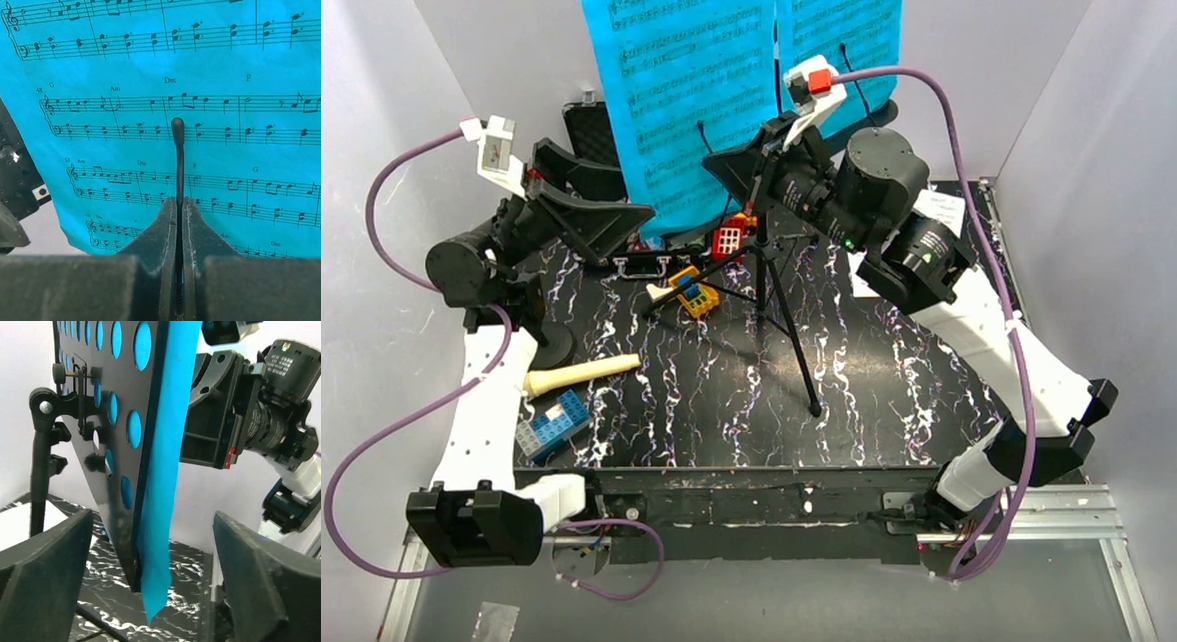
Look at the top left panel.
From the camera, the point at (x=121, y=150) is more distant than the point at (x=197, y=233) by 72 millimetres.
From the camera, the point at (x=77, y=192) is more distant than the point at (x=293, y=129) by 83 millimetres.
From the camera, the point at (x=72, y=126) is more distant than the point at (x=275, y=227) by 29 millimetres.
